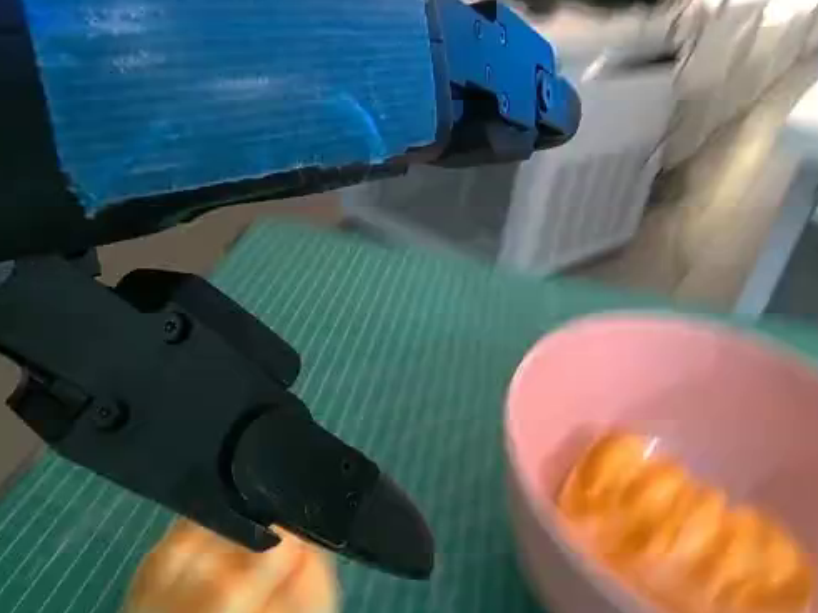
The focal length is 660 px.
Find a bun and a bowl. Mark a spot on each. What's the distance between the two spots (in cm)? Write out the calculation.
Bun: pixel (229, 600), depth: about 22.7 cm
Bowl: pixel (577, 593), depth: about 22.0 cm
Offset in the image plane: about 12.1 cm
Depth offset = 22.7 - 22.0 = 0.7 cm
Distance = sqrt(offset in the image plane^2 + depth offset^2) = sqrt(12.1^2 + 0.7^2) = 12.1 cm
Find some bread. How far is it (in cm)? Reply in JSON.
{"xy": [685, 535], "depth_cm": 27.7}
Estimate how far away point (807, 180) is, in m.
1.11
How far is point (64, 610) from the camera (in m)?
0.26
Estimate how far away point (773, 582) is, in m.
0.27
